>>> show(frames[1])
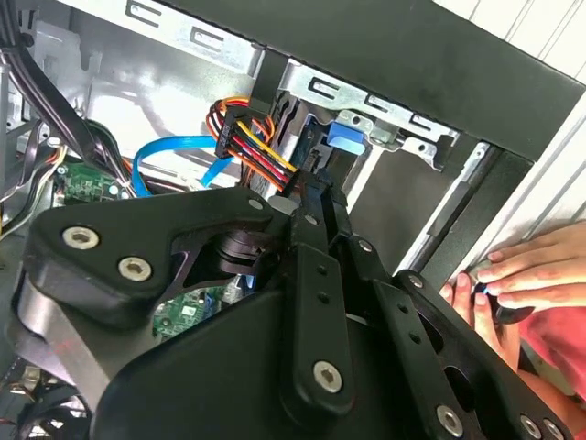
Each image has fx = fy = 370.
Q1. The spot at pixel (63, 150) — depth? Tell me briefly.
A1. Estimated at 276 mm.

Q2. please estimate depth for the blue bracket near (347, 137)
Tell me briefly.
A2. The camera is 163 mm from the blue bracket near (347, 137).

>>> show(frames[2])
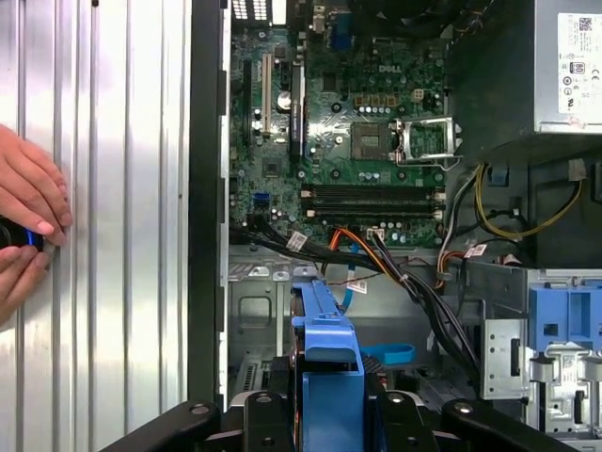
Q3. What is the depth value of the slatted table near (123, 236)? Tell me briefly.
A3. About 425 mm.

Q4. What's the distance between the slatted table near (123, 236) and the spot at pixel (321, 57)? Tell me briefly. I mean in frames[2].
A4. I get 303 mm.

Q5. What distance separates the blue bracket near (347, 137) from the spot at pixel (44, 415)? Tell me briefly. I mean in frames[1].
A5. Looks like 388 mm.

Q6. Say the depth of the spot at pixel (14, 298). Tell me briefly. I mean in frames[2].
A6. Depth: 379 mm.

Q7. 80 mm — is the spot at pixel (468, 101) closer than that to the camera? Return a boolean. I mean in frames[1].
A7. false

